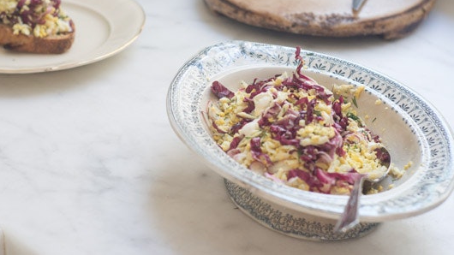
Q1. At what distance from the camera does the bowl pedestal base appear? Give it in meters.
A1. 1.22m

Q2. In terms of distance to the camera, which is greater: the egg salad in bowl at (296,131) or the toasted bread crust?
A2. The toasted bread crust

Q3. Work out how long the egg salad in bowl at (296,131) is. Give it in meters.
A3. 0.21m

